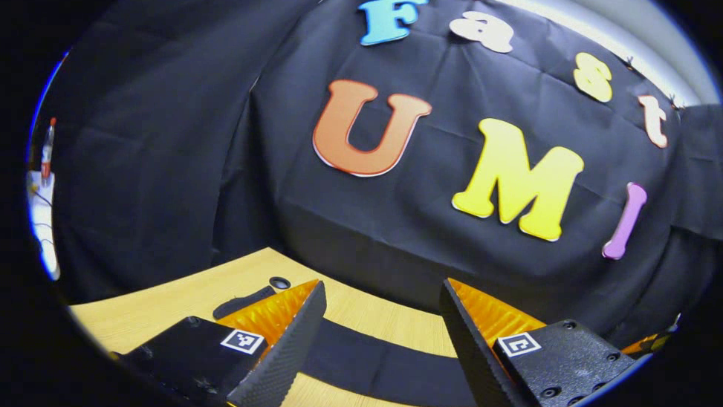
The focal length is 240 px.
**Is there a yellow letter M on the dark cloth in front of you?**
Yes, there is.

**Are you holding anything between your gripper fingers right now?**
No, the gripper fingers are open with nothing held between them.

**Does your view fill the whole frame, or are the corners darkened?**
The view is a wide fisheye one, and some of the frame's edges and corners are black.

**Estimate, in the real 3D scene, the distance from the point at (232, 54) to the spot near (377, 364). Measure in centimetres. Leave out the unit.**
106.5

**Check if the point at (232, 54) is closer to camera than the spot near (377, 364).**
no

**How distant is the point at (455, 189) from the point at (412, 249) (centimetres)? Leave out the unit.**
21.1

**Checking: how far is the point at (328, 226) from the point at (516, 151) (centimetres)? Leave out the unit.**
57.0

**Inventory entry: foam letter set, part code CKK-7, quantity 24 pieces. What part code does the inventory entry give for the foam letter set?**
The part code for the foam letter set is CKK-7.

